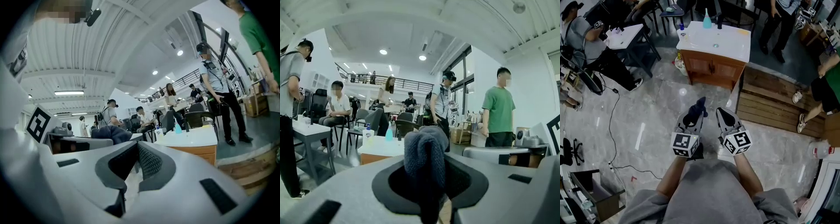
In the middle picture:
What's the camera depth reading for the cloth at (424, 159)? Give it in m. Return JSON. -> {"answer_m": 0.07}
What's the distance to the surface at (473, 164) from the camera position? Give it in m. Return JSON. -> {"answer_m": 0.06}
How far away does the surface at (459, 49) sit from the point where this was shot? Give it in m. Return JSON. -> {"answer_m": 3.51}
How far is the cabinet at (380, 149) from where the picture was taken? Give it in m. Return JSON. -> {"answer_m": 0.63}
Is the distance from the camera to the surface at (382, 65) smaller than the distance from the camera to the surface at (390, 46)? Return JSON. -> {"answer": false}
